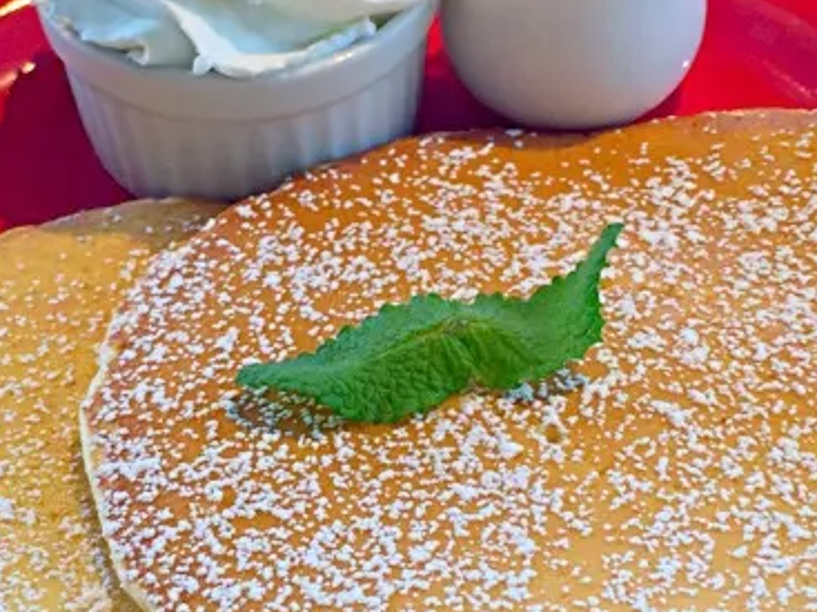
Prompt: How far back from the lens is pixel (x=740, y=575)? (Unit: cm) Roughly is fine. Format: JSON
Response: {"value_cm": 28}

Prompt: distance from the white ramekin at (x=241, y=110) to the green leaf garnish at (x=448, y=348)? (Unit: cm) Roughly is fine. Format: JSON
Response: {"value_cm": 6}

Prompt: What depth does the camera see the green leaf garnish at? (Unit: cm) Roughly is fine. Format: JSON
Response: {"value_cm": 30}

